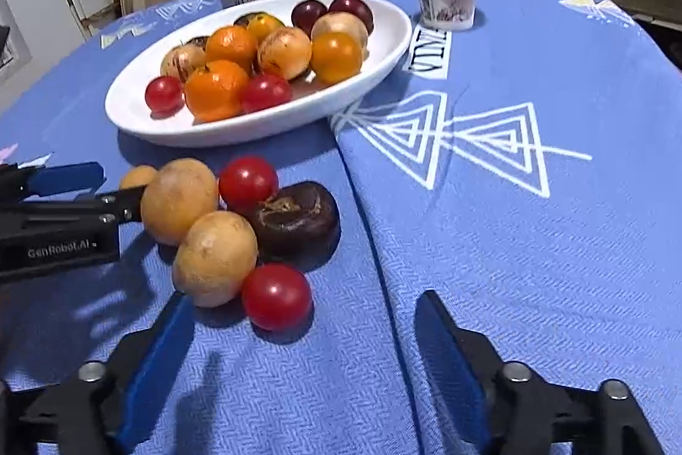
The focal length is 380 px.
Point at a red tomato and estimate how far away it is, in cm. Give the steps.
Location: (276, 295)
Endpoints: (239, 298), (312, 298)
Span in the image = 312 - 239 = 73 px
Real span ≈ 2.8 cm
Depth = focal length * real span / span in the image = 380 * 2.8 / 73 = 14.6 cm
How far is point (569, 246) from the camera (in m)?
0.138
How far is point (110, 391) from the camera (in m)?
0.066
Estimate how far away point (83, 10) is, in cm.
126.7
